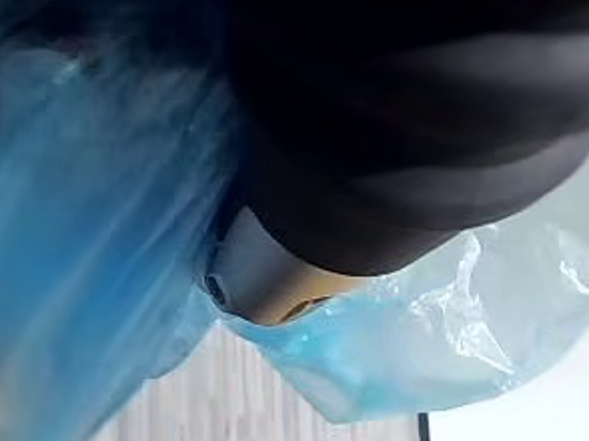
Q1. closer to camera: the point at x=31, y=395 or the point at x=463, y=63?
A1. The point at x=463, y=63

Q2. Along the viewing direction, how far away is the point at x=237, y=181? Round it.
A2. 0.08 m

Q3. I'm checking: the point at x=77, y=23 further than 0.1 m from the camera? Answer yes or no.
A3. No

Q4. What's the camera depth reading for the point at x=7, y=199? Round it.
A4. 0.08 m

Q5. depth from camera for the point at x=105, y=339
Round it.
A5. 0.09 m

